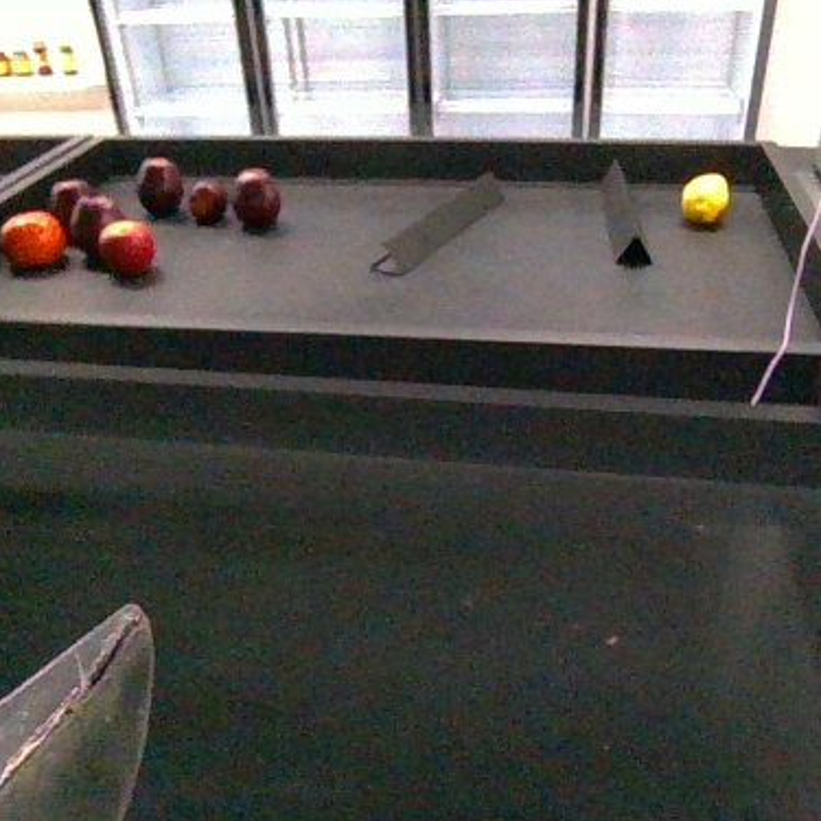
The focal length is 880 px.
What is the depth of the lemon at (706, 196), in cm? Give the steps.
Real size ≈ 8.4 cm
Endpoints: (706, 174), (706, 228)
Size in the image = 228 - 174 = 54 px
Depth = focal length · real size / size in the image = 880 · 8.4 / 54 = 136.9 cm
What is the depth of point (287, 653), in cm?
63.3
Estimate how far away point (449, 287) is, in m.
1.15
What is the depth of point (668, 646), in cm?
63.4
